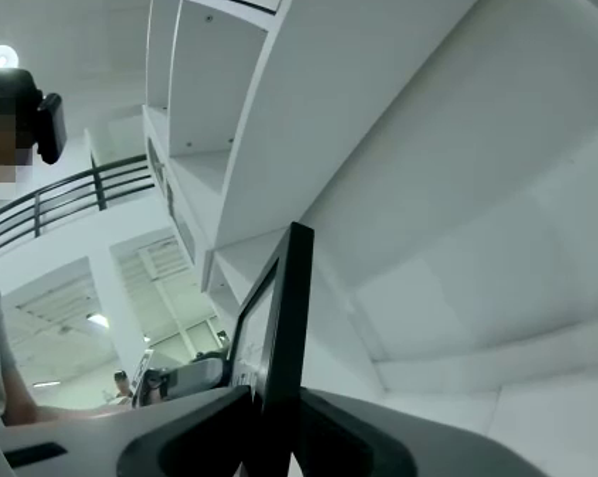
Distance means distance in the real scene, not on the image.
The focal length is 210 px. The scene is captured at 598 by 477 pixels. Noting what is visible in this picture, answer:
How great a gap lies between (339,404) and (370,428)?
0.96 inches

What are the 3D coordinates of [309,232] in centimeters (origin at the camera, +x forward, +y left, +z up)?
(12.4, -0.6, 0.3)

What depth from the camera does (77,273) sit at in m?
1.379

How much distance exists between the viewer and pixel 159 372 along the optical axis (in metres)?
0.182

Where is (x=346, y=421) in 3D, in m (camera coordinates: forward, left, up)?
(0.060, -0.019, -0.064)

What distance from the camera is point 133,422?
0.138ft

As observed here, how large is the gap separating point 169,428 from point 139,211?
2284 millimetres

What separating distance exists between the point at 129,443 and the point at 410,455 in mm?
80

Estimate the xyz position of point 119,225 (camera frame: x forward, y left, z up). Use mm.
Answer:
(1595, 1631, 185)

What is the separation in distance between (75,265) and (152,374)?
6.966ft

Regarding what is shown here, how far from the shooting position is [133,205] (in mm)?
1749

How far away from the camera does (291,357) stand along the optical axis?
3.64 inches

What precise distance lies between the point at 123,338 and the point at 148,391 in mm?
1632

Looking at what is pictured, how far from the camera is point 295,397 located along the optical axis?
0.274 ft

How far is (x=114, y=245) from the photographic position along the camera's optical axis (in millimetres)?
1500

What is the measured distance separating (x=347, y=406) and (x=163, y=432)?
2.84 inches

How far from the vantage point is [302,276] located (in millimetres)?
111

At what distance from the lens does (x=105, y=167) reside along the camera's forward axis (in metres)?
2.100
